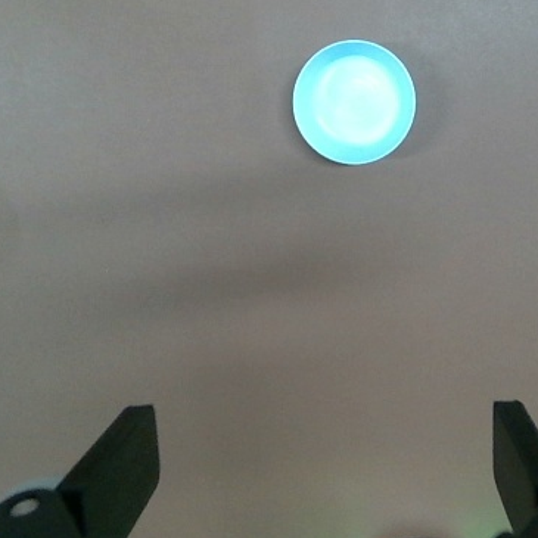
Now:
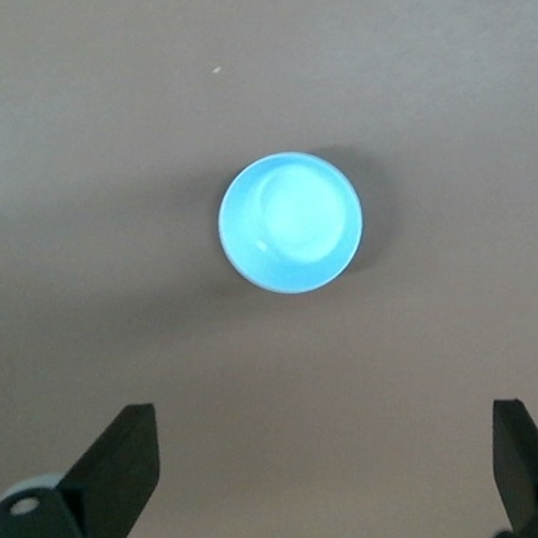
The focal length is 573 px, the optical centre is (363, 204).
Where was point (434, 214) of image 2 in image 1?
[478, 110]
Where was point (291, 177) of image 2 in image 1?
[355, 69]
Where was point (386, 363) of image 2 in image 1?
[426, 242]
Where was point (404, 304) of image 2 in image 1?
[446, 190]
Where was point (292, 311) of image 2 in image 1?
[347, 190]
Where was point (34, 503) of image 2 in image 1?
on the gripper
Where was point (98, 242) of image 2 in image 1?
[183, 117]
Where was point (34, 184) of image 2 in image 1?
[132, 63]
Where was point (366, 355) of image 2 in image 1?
[409, 234]
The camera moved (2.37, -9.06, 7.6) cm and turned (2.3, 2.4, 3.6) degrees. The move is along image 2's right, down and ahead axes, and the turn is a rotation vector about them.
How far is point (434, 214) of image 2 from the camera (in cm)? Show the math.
Match in image 1: (478, 110)
Lens distortion: small
With the camera's turn undone = (478, 110) rotated by (-2.3, -2.4, -3.6) degrees = (447, 128)
Shift in y = 128 − 214 = -86 px
Pixels from centre = 128 − 204 = -76 px
Depth = (focal length × move down − pixels from centre × move ahead) ÷ shift = (573 × (-9.06) − (-76) × 7.6) ÷ (-86) = (-5191.38 − (-577.6)) ÷ (-86) = -4613.78 ÷ (-86) = 53.6 cm
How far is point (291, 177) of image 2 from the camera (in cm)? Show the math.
Match in image 1: (355, 69)
Lens distortion: small
With the camera's turn undone = (355, 69) rotated by (-2.3, -2.4, -3.6) degrees = (323, 94)
Shift in y = 94 − 177 = -83 px
Pixels from centre = 94 − 204 = -110 px
Depth = (focal length × move down − pixels from centre × move ahead) ÷ shift = (573 × (-9.06) − (-110) × 7.6) ÷ (-83) = (-5191.38 − (-836)) ÷ (-83) = -4355.38 ÷ (-83) = 52.5 cm
